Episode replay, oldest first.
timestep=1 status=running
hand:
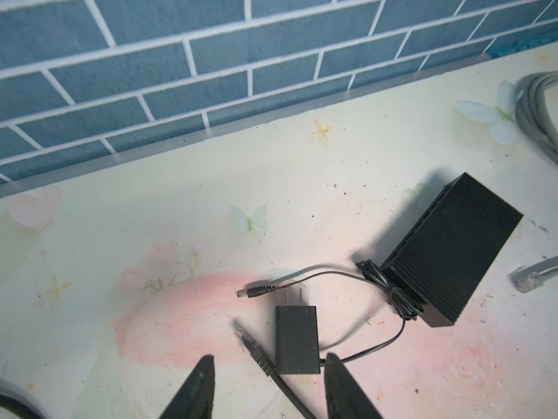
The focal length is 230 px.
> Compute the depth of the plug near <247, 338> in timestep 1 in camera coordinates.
Maybe 20.1 cm.
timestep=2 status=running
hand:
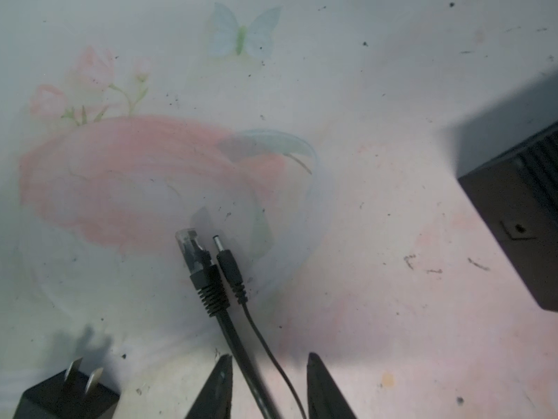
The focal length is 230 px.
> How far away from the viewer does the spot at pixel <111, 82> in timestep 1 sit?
About 23.3 cm from the camera.
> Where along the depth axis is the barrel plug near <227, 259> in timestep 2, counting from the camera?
Looks like 12.1 cm.
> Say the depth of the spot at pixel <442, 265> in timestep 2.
11.9 cm, roughly.
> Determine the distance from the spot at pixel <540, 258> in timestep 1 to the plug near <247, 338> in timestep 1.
Straight line: 31.8 cm.
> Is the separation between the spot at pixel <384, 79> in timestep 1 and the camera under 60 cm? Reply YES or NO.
YES
